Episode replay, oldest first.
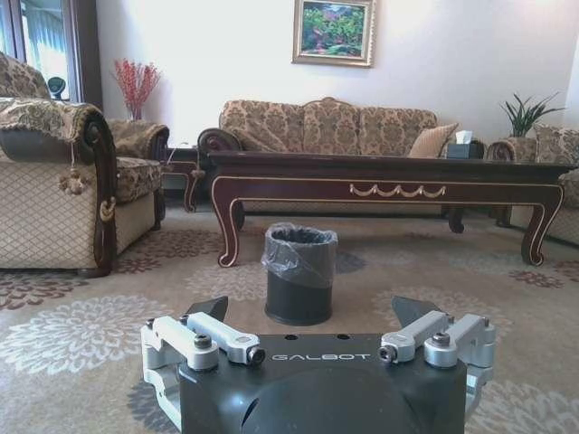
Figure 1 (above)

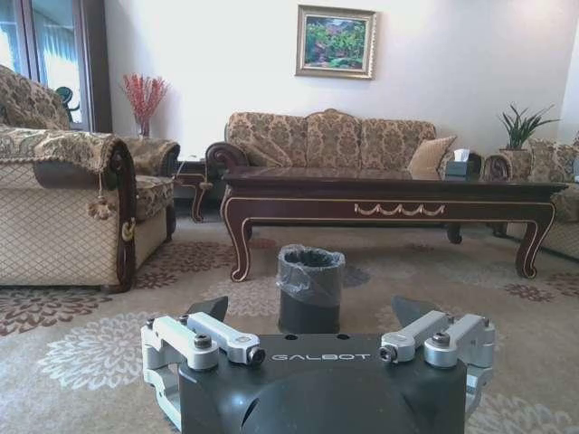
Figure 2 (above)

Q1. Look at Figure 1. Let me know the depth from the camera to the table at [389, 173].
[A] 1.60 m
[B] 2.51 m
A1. A

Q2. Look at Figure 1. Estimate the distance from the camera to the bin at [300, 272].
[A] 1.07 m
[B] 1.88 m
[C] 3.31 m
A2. A

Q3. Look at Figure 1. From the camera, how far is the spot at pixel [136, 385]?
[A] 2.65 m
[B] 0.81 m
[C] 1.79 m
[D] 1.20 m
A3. B

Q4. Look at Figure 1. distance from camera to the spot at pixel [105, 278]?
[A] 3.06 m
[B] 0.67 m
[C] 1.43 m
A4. C

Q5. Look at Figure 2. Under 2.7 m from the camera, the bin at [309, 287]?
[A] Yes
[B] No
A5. A

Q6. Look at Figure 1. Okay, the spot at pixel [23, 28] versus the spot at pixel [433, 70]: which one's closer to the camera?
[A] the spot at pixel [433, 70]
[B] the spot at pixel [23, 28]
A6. B

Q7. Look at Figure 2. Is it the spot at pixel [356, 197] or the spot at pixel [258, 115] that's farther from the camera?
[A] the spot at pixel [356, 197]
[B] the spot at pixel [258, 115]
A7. B

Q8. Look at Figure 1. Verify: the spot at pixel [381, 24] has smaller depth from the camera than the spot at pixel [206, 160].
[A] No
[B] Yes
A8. A

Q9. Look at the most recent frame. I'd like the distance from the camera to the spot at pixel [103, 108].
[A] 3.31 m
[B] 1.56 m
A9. A

